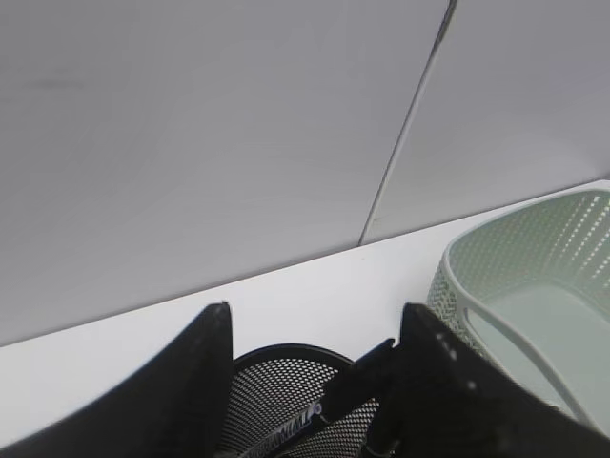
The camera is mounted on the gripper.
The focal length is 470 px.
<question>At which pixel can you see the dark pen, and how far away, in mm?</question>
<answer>324,405, 187 mm</answer>
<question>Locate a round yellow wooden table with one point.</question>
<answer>The camera can't see the round yellow wooden table from here.</answer>
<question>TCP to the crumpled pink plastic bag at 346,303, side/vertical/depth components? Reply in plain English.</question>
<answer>I can't see the crumpled pink plastic bag here.</answer>
